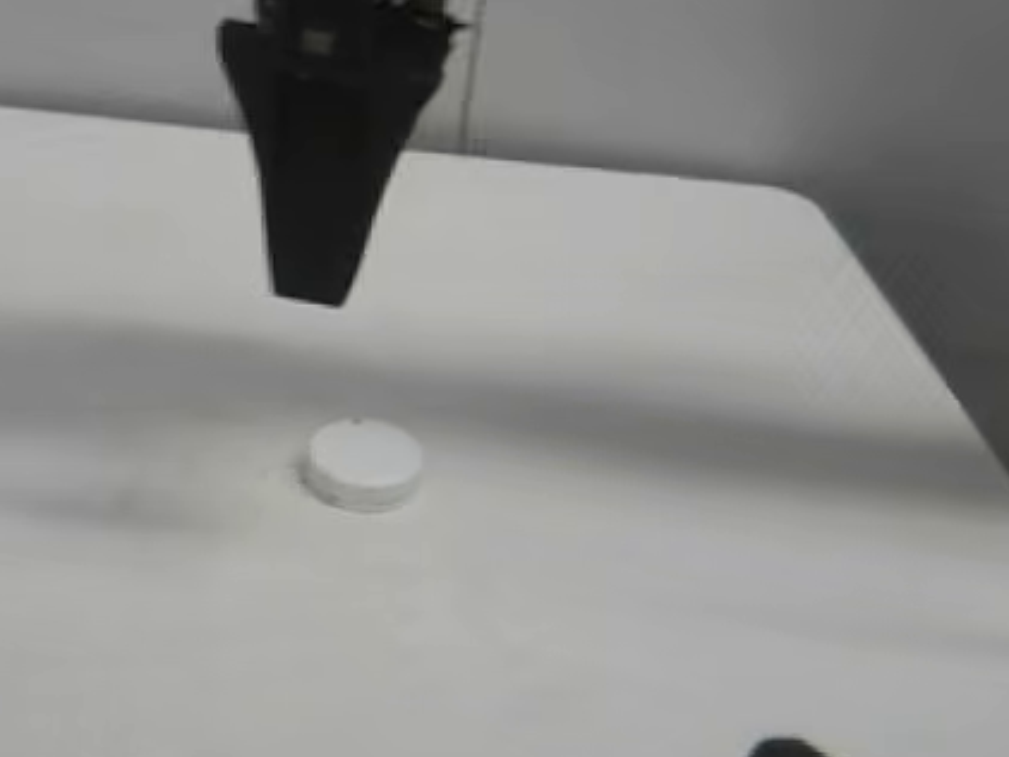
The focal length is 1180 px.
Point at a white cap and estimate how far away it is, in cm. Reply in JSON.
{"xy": [363, 463], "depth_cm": 41.7}
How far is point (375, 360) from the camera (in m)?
0.486
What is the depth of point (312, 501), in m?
0.403
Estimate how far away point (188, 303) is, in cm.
51.2
